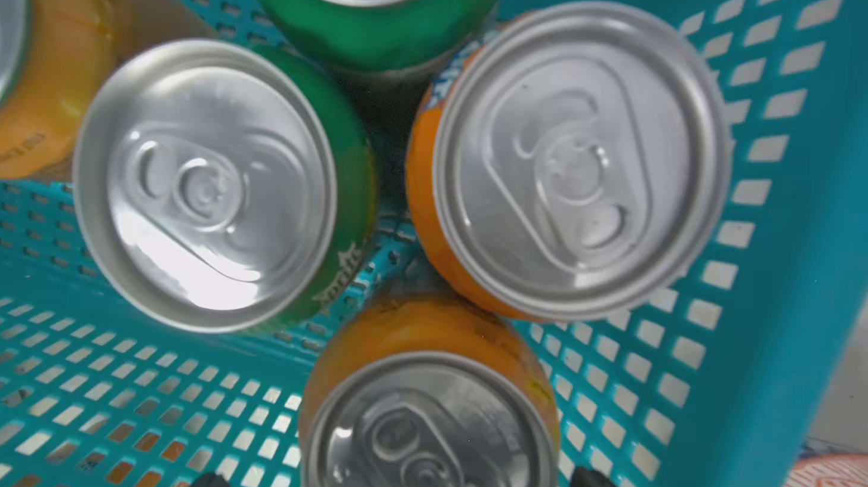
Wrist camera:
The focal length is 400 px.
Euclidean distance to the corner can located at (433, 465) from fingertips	1.7cm.
